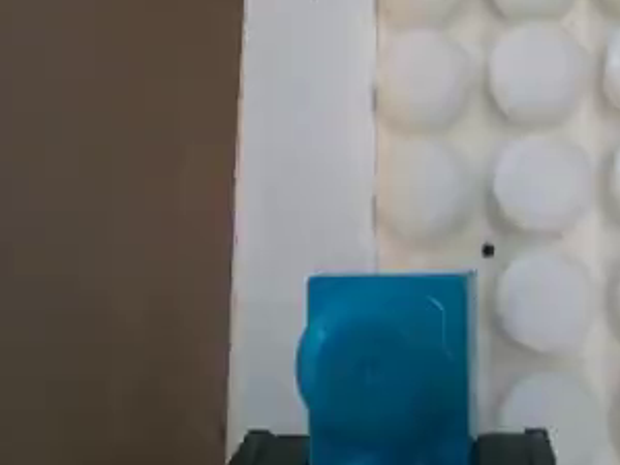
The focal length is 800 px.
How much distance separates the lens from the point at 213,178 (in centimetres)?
26.0

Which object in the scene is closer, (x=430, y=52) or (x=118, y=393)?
(x=430, y=52)

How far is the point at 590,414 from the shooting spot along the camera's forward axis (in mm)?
194

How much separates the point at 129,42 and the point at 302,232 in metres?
0.093

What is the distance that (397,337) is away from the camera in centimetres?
12.5

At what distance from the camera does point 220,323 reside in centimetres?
25.1

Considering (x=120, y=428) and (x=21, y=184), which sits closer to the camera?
(x=120, y=428)

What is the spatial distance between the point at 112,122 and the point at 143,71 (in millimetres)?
20

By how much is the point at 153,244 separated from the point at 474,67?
4.52 inches

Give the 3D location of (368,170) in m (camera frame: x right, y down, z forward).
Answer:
(0.018, -0.019, 0.239)

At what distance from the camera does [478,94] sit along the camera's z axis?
219 millimetres

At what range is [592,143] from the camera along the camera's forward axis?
0.209 metres

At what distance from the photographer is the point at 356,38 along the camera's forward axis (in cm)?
24.8

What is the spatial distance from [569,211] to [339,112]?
0.259 feet

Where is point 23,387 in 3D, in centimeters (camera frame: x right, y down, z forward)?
(-8.7, 4.8, 26.8)

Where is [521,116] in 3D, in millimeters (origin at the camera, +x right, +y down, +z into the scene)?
(58, -32, 211)

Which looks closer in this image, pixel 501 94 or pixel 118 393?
pixel 501 94

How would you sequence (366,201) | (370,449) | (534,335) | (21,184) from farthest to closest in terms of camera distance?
(21,184) > (366,201) > (534,335) > (370,449)

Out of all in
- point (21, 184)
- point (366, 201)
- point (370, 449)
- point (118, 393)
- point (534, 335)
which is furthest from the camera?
point (21, 184)

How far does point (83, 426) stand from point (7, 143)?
98 mm

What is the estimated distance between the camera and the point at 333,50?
24.9 centimetres

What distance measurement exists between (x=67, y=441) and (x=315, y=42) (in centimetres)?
14.4

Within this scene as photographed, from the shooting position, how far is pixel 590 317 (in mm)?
197
